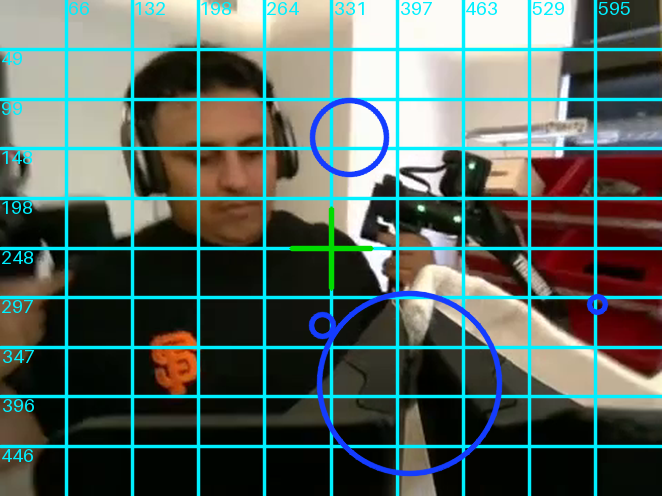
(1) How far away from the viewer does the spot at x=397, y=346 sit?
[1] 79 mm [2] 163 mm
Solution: 1
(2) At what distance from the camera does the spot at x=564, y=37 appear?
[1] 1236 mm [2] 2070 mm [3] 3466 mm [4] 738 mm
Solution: 3
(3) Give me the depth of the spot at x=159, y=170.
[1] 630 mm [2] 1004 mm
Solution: 1
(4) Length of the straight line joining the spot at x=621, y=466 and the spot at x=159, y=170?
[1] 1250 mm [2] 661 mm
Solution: 2
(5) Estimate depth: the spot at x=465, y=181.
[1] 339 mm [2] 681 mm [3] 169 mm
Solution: 2
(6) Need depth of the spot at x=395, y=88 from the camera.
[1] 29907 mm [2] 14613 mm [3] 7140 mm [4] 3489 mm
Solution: 4
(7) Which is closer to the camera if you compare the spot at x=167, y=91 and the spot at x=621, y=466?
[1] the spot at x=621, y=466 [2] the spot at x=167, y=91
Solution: 1
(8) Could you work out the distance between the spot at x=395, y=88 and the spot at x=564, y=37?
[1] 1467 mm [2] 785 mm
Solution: 1
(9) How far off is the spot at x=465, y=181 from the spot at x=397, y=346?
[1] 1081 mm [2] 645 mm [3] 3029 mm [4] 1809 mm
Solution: 2
